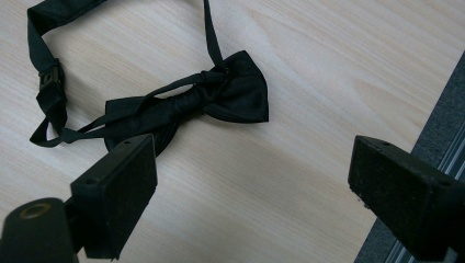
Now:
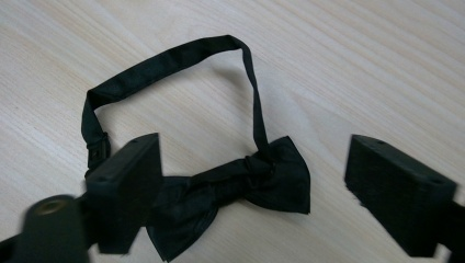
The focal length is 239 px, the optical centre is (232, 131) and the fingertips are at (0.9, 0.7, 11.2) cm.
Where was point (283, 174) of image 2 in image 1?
[240, 87]
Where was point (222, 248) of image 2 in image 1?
[187, 166]
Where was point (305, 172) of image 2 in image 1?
[262, 85]
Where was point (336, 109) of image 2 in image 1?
[292, 22]
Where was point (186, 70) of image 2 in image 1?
out of view
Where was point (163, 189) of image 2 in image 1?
[121, 108]
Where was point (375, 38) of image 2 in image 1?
out of view
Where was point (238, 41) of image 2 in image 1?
out of view
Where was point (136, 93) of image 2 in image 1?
[85, 16]
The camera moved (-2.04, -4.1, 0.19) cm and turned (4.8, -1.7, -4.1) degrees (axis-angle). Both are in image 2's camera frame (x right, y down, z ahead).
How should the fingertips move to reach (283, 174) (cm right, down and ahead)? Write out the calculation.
Same point in image 1: (240, 87)
Lens distortion: small
With the camera's turn undone = (240, 87) rotated by (-4.8, 1.7, 4.1) degrees = (249, 108)
Disparity in y = 108 - 174 = -66 px
Pixels from centre = 108 - 131 = -23 px
Depth = (focal length * move down - pixels from centre * move ahead) / disparity = (239 * (-4.1) - (-23) * 0.19) / (-66) = (-979.9 - (-4.37)) / (-66) = -975.53 / (-66) = 14.8 cm
Right of the camera = (x - centre x) * depth / focal length = (283 - 232) * 14.8 / 239 = 3.2 cm
Down from the camera = (y - centre y) * depth / focal length = (174 - 131) * 14.8 / 239 = 2.7 cm
From the fingertips = (right, down, depth) - fingertips = (3.2, 2.7, 14.8) - (0.9, 0.7, 11.2) = (2.3, 2.0, 3.6) cm
Between the fingers? no
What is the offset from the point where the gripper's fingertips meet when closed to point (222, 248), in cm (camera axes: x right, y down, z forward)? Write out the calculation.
Same point in image 1: (187, 166)
Lens distortion: small
With the camera's turn undone = (187, 166) rotated by (-4.8, 1.7, 4.1) degrees = (191, 183)
Disparity in y = 183 - 248 = -65 px
Pixels from centre = 183 - 131 = 52 px
Depth = (focal length * move down - pixels from centre * move ahead) / disparity = (239 * (-4.1) - 52 * 0.19) / (-65) = (-979.9 - 9.88) / (-65) = -989.78 / (-65) = 15.2 cm
Right of the camera = (x - centre x) * depth / focal length = (222 - 232) * 15.2 / 239 = -0.6 cm
Down from the camera = (y - centre y) * depth / focal length = (248 - 131) * 15.2 / 239 = 7.4 cm
From the fingertips = (right, down, depth) - fingertips = (-0.6, 7.4, 15.2) - (0.9, 0.7, 11.2) = (-1.5, 6.7, 4.0) cm
Between the fingers? no
